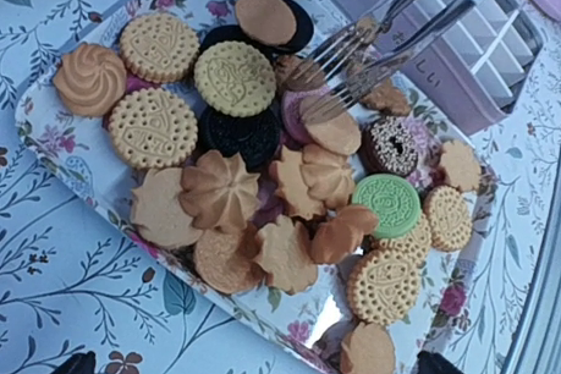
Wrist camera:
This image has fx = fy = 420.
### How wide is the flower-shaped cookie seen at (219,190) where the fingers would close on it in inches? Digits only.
1.5

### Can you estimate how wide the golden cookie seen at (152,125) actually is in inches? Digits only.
1.8

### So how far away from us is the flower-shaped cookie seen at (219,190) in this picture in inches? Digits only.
7.9

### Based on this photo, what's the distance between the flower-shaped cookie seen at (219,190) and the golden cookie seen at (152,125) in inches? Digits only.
2.0

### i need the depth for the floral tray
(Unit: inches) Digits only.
8.9

